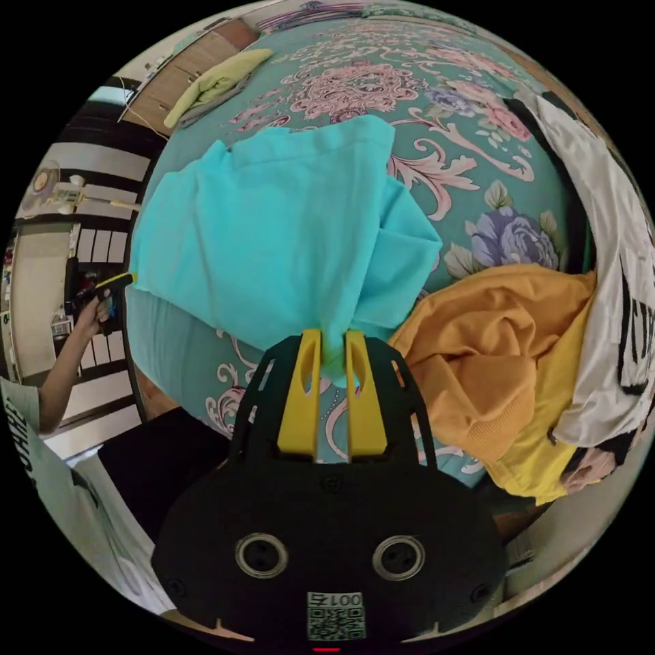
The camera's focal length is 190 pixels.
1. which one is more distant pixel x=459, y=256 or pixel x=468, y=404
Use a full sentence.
Seen from the camera, of pixel x=459, y=256 and pixel x=468, y=404 the further one is pixel x=459, y=256.
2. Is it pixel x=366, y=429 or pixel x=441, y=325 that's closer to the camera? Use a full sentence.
Comparing pixel x=366, y=429 with pixel x=441, y=325, the nearer to the camera is pixel x=366, y=429.
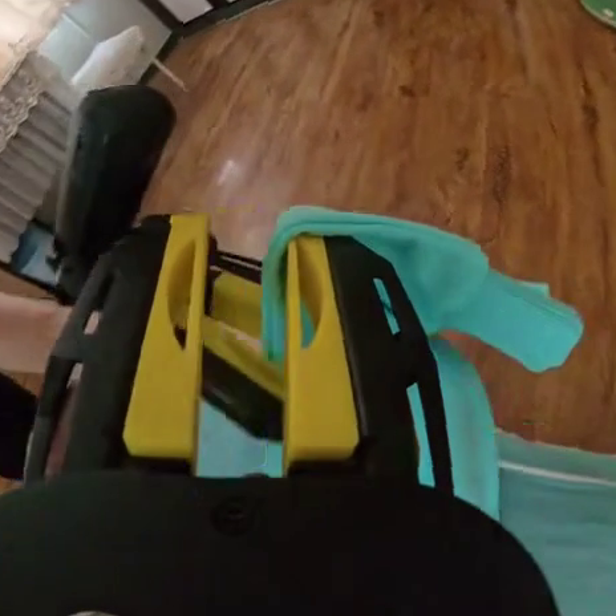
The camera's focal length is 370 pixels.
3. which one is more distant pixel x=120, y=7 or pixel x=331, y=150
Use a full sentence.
Seen from the camera, of pixel x=120, y=7 and pixel x=331, y=150 the further one is pixel x=120, y=7.
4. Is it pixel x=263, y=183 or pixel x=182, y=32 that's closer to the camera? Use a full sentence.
Comparing pixel x=263, y=183 with pixel x=182, y=32, the nearer to the camera is pixel x=263, y=183.
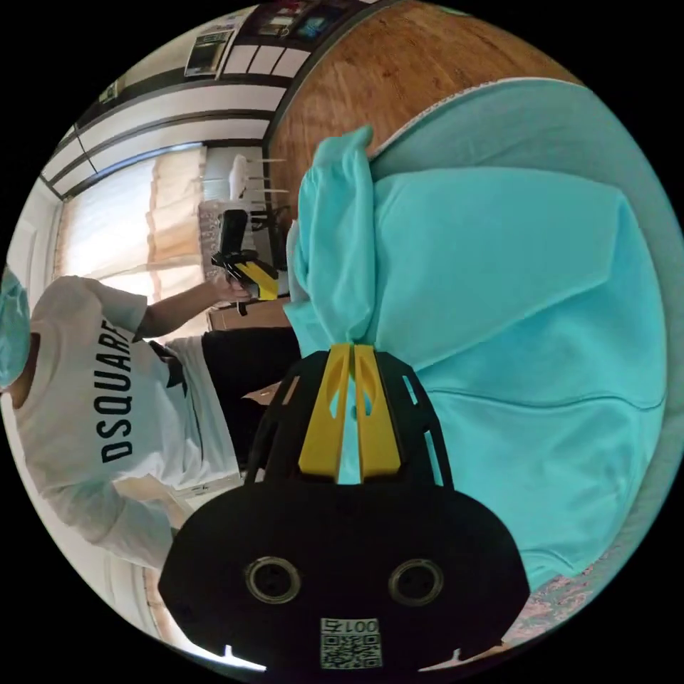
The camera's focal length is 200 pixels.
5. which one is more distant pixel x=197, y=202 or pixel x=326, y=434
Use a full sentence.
Seen from the camera, of pixel x=197, y=202 and pixel x=326, y=434 the further one is pixel x=197, y=202.
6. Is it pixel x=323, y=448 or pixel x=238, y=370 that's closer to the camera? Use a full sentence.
Comparing pixel x=323, y=448 with pixel x=238, y=370, the nearer to the camera is pixel x=323, y=448.
